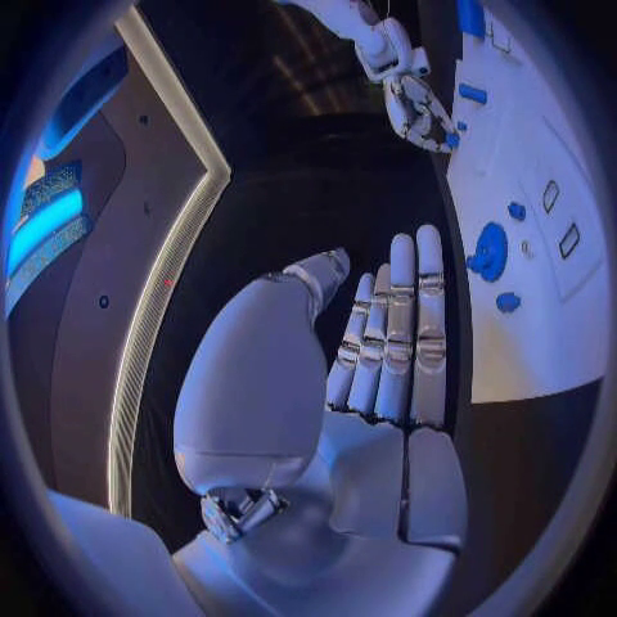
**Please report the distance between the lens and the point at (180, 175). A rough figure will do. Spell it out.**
Forty-four inches

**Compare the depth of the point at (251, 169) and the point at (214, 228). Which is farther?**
The point at (251, 169)

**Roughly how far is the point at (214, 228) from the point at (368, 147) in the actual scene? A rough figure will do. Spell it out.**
Fifty-five inches

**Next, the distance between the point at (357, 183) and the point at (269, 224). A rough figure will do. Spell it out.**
Twenty-five inches

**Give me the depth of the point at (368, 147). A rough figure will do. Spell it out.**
Forty-five inches

